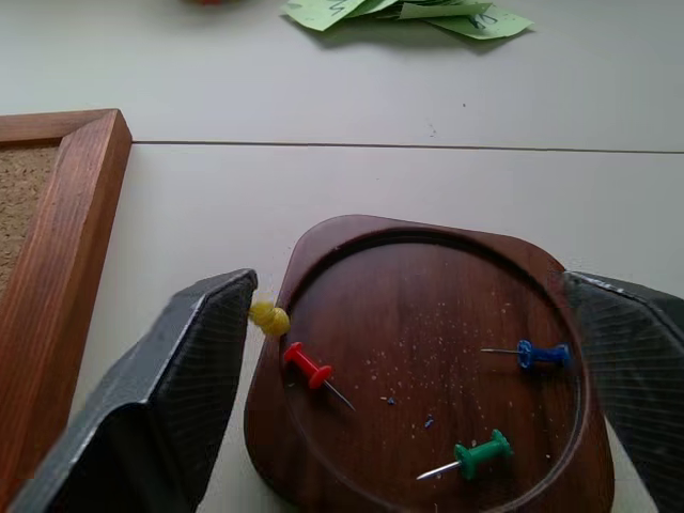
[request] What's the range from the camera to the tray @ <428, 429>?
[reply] Approximately 0.143 m
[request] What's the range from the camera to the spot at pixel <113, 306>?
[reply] Approximately 0.161 m
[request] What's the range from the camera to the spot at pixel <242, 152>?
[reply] Approximately 0.212 m
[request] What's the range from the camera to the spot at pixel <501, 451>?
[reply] Approximately 0.134 m
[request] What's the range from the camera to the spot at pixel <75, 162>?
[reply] Approximately 0.185 m
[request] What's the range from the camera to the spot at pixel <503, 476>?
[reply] Approximately 0.134 m
